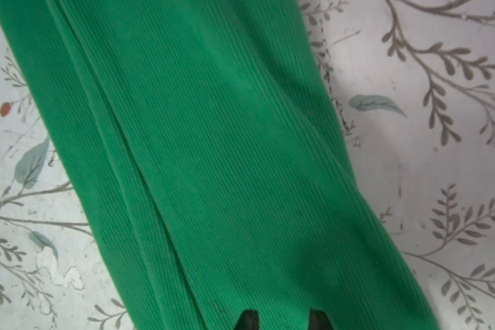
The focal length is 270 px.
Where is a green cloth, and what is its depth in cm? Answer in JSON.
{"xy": [154, 27], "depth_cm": 11.8}
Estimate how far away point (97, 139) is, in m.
0.133
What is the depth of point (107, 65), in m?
0.124
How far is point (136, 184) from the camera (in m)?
0.131
